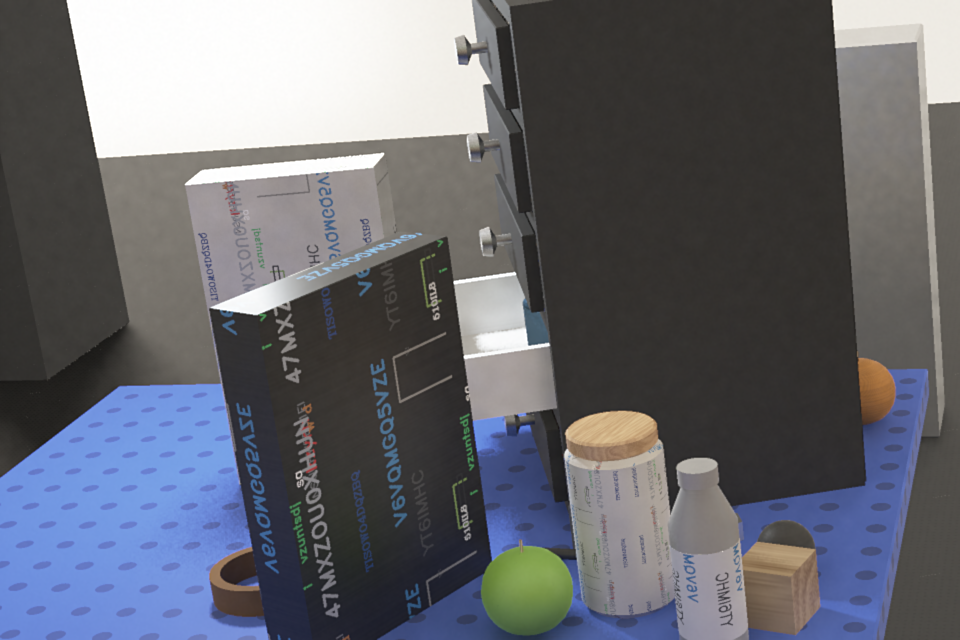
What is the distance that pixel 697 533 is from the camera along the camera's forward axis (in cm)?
135.3

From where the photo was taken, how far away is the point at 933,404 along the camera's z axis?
129.72 inches

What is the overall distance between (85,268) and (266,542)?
3176 millimetres

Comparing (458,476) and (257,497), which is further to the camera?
(458,476)

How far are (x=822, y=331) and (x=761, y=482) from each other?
5.77 inches

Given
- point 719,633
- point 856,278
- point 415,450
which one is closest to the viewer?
point 719,633

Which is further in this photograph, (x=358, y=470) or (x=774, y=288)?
(x=774, y=288)

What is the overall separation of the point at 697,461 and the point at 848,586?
197 mm

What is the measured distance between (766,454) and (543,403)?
20.2 cm

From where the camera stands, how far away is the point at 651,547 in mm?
1448

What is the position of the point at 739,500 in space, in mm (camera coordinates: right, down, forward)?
(230, 160, 1646)

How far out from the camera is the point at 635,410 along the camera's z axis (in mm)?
1613

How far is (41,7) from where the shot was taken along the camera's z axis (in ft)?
14.233

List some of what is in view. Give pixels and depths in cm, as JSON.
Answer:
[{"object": "jar", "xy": [620, 513], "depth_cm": 143.4}, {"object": "bottle", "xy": [706, 557], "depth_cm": 135.7}]

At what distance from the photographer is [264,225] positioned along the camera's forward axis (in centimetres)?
175.7

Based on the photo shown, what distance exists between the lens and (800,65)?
5.044ft

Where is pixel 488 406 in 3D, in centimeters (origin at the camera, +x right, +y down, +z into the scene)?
(0.7, 7.6, 162.9)

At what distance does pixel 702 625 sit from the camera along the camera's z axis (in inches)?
54.16
